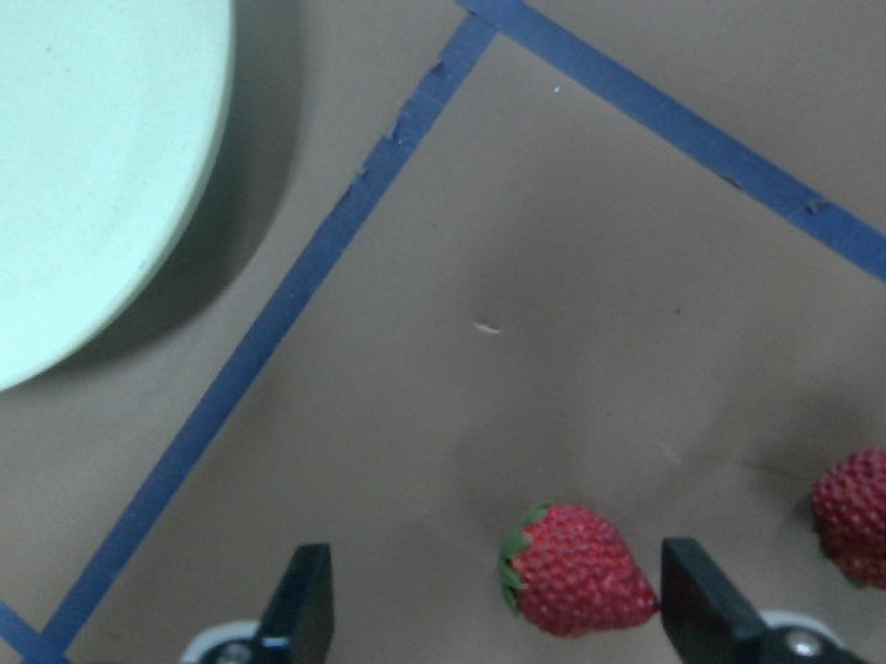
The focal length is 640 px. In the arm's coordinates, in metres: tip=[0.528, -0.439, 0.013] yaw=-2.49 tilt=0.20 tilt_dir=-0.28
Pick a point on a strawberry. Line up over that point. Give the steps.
Strawberry: at (573, 580)
Where the gripper would land: (494, 562)
Error right in the image ≈ 0.019 m
Error up in the image ≈ 0.000 m
Image right, in the arm's axes = (cos(yaw), sin(yaw)) = (cos(-2.49), sin(-2.49)) = (-0.795, -0.606)
Image up, in the arm's axes = (-sin(yaw), cos(yaw)) = (0.606, -0.795)
Move = error right * image right + error up * image up = 0.019 * (-0.795, -0.606) + 0.000 * (0.606, -0.795) = (-0.015, -0.012) m
Goal = tip + move = (0.528, -0.439) + (-0.015, -0.012) = (0.513, -0.451) m
Distance to move = sqrt((-0.015)^2 + (-0.012)^2) = 0.019 m
Lined up already (within 0.02 m)? 0.019 < 0.02, so yes
